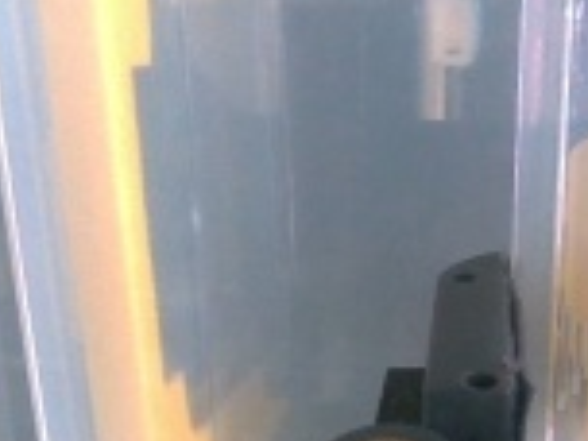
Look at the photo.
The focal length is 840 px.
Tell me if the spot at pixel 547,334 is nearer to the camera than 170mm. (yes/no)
Yes.
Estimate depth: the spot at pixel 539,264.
Somewhere near 99mm.
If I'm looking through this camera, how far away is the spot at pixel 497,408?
I'd say 75mm.
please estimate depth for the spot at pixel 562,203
I'd say 96mm.
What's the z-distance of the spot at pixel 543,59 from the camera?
That's 94mm.
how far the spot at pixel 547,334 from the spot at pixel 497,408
Estimated: 28mm.
